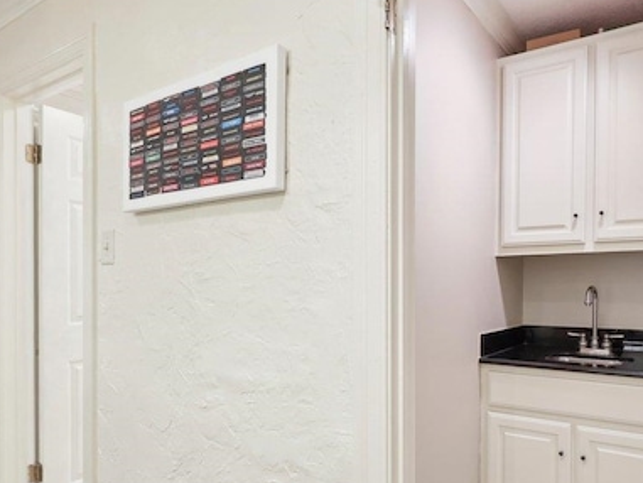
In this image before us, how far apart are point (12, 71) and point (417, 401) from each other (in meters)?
2.39

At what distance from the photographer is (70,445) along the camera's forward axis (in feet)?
8.98

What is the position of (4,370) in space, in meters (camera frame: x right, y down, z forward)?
(-1.53, 0.64, 2.56)

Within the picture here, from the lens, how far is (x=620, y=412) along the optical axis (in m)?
1.81

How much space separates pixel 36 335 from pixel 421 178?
2.14 m

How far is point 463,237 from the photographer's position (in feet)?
6.93

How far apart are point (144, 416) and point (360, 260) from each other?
3.46 ft

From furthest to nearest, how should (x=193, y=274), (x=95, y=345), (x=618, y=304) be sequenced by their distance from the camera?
(x=618, y=304) > (x=95, y=345) > (x=193, y=274)

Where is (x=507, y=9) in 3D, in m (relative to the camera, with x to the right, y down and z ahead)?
(0.92, -1.13, 2.40)

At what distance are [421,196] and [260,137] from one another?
0.67 m

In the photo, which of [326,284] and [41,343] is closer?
[326,284]

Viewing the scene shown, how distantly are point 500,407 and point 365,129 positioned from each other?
1.55 meters

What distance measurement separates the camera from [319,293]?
52.1 inches

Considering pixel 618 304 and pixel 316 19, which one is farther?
pixel 618 304

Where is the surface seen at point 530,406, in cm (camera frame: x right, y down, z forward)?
(94, 74, 204)

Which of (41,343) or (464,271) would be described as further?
(41,343)

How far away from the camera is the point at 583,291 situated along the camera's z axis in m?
2.51

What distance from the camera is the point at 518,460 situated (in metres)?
2.06

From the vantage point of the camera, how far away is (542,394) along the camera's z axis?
2.01 m

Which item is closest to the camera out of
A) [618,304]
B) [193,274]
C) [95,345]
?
[193,274]

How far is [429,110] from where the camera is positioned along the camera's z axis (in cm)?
191

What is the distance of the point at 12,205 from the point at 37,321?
59 centimetres

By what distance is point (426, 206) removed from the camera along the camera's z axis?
1855mm
